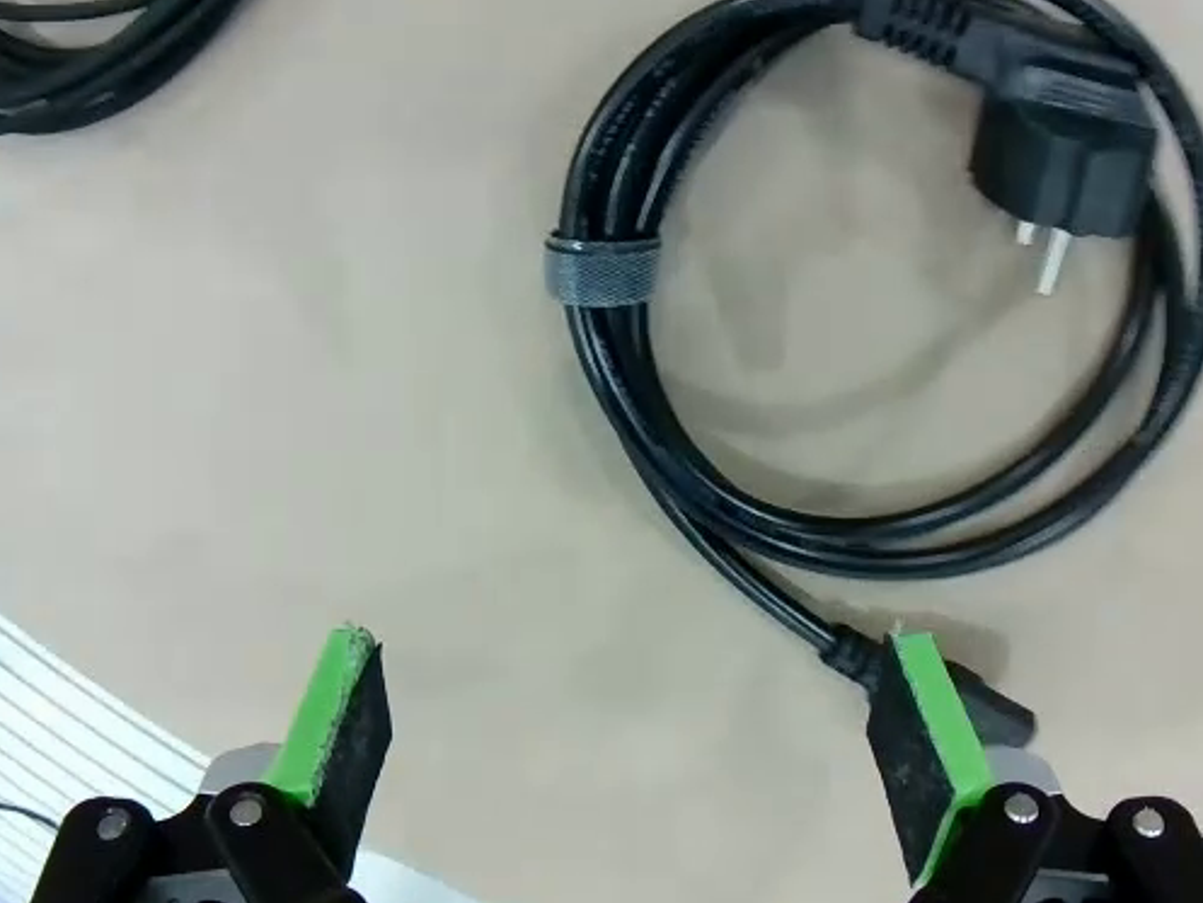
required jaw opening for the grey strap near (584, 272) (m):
0.012
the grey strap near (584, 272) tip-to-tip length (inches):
0.8
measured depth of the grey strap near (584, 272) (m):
0.162
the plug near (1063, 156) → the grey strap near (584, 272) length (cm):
9.2
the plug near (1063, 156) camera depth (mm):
137
